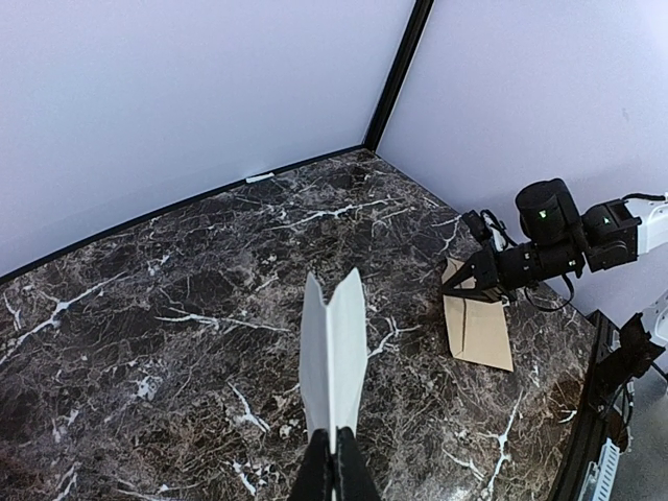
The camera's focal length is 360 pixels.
- the camera and the letter at column 334, row 355 more than 20 centimetres apart? Return a boolean.
= false
- what is distance of the surface at column 492, row 207 to the camera
I need it in cm. Leave out the unit.
= 78.4
- In this picture, how far from the camera is the surface at column 588, row 239 in cm? Leave out the unit.
= 35.7
- Please report the distance between the lens and the surface at column 627, row 129. I need it in cm. Leave out the unit.
= 50.0
